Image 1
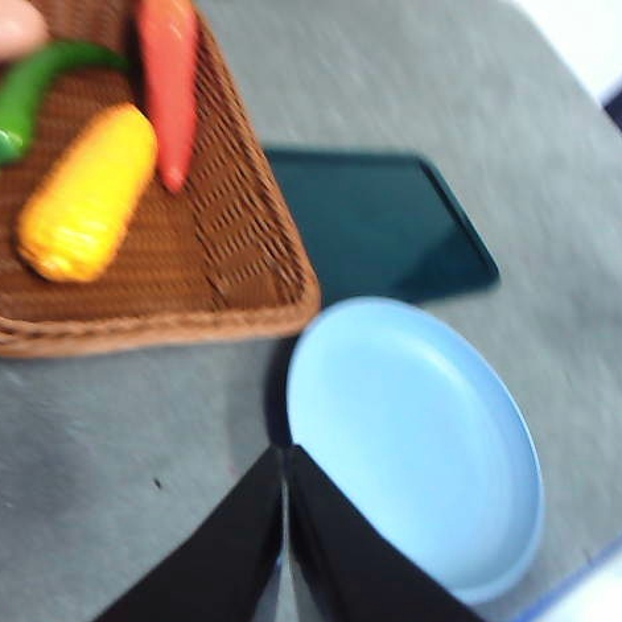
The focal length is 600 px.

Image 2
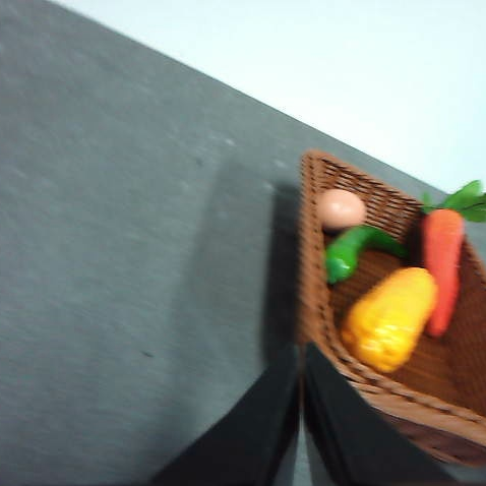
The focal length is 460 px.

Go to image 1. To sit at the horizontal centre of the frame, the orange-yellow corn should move right.
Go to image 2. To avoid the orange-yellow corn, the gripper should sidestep left.
